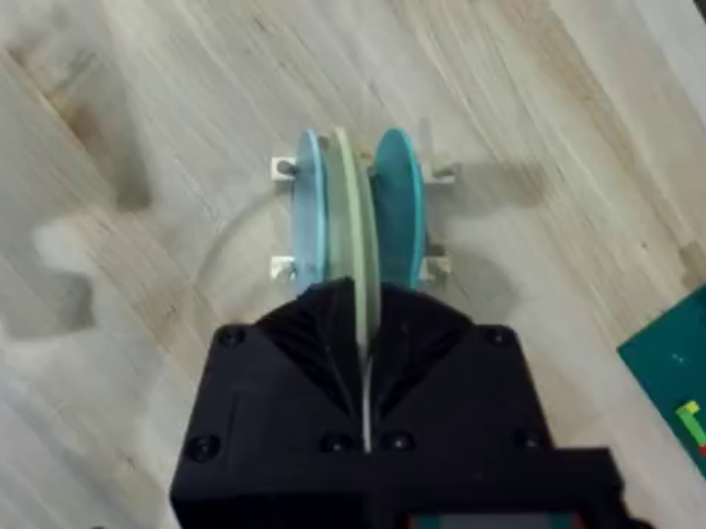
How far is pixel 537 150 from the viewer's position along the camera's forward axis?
1.264ft

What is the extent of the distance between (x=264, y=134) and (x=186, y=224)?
0.274 ft

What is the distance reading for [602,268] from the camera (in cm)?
40.1

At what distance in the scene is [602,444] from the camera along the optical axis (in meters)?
0.422

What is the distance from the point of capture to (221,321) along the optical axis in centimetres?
39.2

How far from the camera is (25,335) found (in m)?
0.386

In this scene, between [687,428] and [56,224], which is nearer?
[56,224]

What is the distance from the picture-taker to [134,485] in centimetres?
40.6

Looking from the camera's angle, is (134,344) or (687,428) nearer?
(134,344)

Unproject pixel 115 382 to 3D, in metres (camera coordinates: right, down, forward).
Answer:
(-0.172, 0.086, 0.394)

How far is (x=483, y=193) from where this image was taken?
0.388 m

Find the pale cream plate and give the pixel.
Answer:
(353, 221)

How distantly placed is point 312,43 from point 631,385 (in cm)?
35.0

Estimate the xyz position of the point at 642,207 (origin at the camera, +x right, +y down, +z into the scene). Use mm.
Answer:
(215, -42, 396)

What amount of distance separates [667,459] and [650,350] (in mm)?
93

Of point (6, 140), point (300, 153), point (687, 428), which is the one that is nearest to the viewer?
point (300, 153)

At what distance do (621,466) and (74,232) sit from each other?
0.449 m

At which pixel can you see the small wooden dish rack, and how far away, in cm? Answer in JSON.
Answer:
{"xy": [284, 168], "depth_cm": 36.6}

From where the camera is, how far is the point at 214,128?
0.371 m
